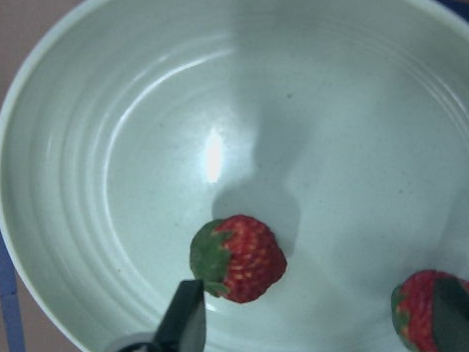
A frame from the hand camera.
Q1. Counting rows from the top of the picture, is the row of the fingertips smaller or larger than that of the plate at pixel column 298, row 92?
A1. The row number is larger for the fingertips.

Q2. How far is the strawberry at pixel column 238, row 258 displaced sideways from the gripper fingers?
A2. About 27mm to the left.

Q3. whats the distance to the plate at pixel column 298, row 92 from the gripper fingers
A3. 68mm, roughly.

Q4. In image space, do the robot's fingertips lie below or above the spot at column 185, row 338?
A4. The robot's fingertips appear above the spot at column 185, row 338 in the camera image.

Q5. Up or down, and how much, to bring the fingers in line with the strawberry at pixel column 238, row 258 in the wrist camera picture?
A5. I'd say 12mm up.

